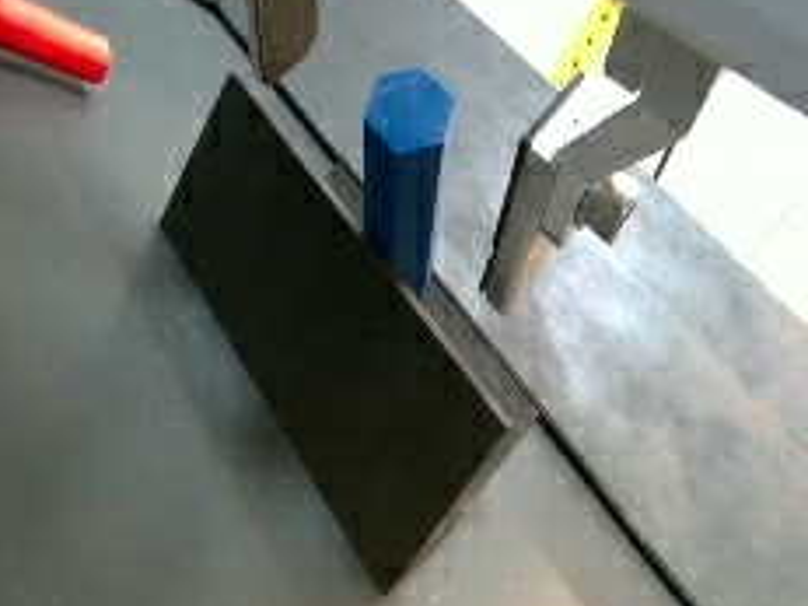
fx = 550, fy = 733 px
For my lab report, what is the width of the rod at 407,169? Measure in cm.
2 centimeters.
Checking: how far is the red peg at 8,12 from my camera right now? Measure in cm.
18 centimeters.
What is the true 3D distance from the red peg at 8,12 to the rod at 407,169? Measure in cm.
15 centimeters.
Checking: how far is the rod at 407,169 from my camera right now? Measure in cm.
13 centimeters.
